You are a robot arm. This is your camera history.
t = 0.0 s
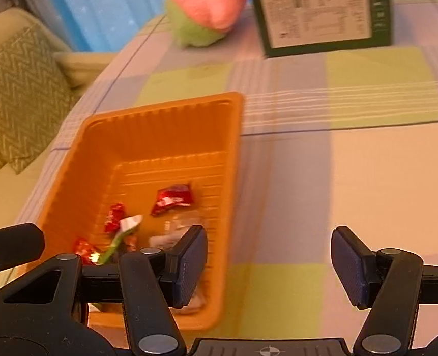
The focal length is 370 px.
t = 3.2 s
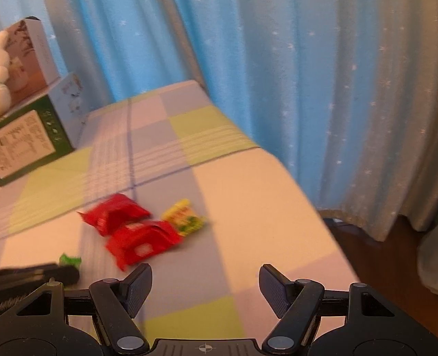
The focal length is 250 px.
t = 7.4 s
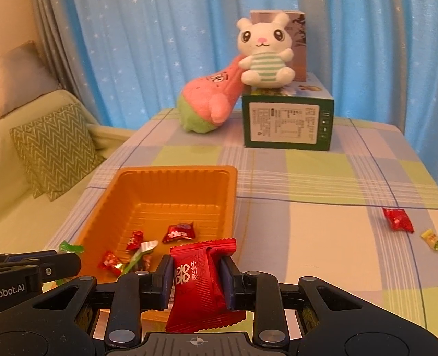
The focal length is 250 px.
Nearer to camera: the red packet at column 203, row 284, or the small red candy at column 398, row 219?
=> That's the red packet.
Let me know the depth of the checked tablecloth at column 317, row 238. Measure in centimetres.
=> Approximately 37.1 cm.
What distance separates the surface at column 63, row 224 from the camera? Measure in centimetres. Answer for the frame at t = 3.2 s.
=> 27.7 cm from the camera.
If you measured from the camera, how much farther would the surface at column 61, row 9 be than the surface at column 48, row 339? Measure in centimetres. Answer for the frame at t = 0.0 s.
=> Looks like 125.3 cm.
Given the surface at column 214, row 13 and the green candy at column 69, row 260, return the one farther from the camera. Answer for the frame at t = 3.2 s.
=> My answer is the surface at column 214, row 13.
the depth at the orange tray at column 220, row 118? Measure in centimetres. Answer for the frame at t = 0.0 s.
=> Roughly 43.4 cm.
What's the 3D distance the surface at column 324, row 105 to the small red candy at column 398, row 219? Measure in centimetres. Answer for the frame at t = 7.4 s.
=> Straight line: 28.1 cm.
